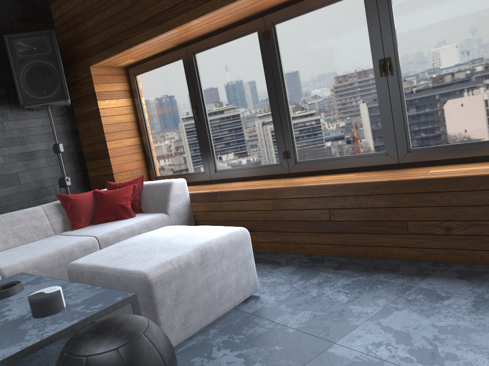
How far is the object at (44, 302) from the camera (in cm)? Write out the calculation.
Opposite edges: (29, 306), (64, 297)
Actual size ≈ 14.5 cm
Size in pixels = √((64 - 29)² + (306 - 297)²) = 36 px
Focal length ≈ 420 px
Depth = focal length · actual size / size in pixels = 420 · 14.5 / 36 = 169.2 cm
